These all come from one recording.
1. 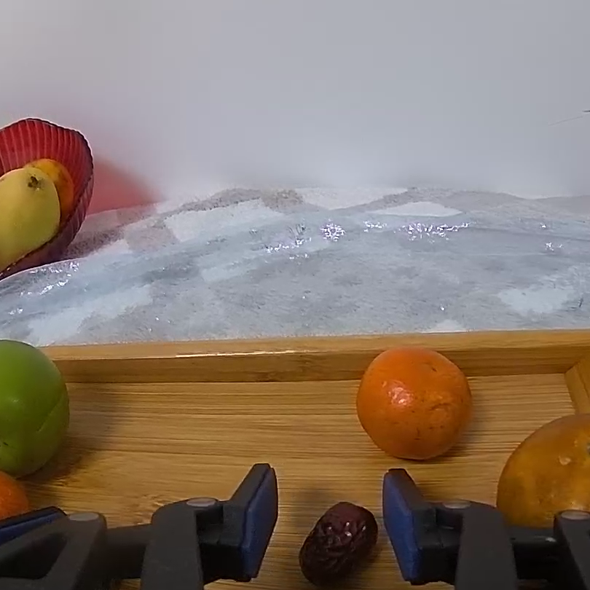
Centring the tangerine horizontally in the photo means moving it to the left.
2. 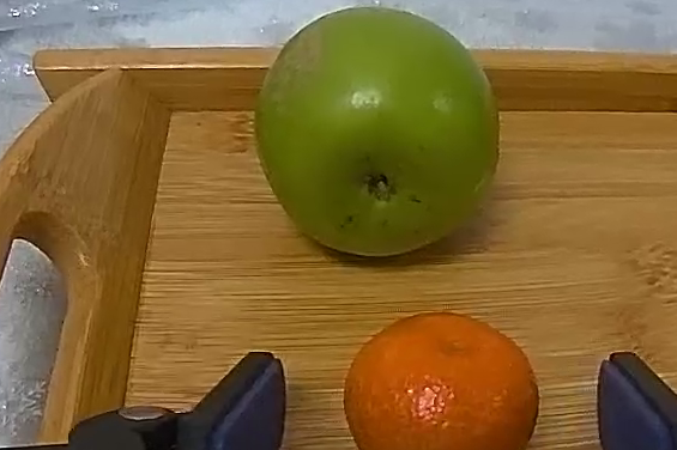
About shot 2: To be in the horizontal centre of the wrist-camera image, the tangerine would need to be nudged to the left.
